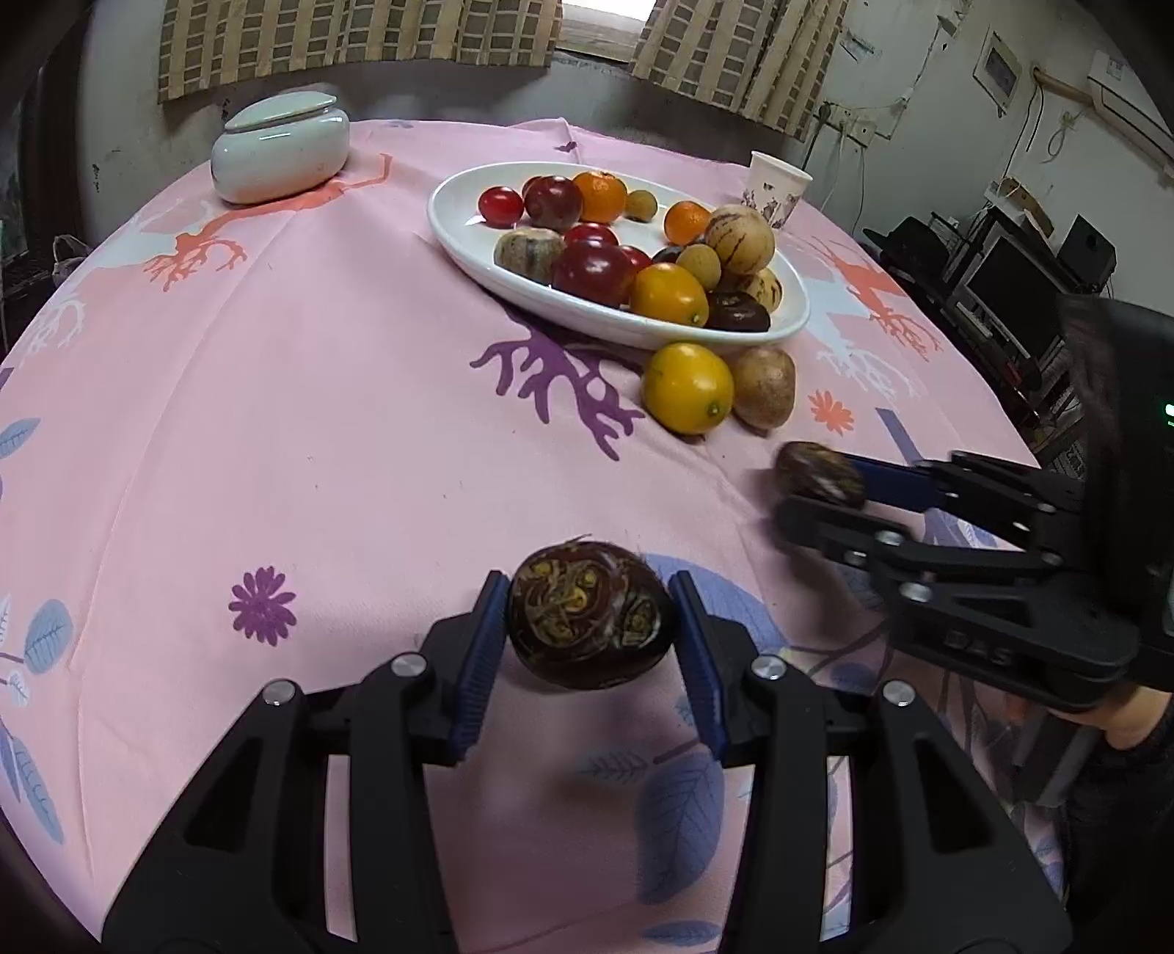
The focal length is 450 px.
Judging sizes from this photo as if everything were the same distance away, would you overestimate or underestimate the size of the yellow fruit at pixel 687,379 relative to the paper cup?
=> Overestimate
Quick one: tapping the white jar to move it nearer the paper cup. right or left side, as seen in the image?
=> Left
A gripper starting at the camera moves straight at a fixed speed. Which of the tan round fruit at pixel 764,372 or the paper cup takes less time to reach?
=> The tan round fruit
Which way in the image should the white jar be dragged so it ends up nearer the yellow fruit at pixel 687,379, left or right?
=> Right
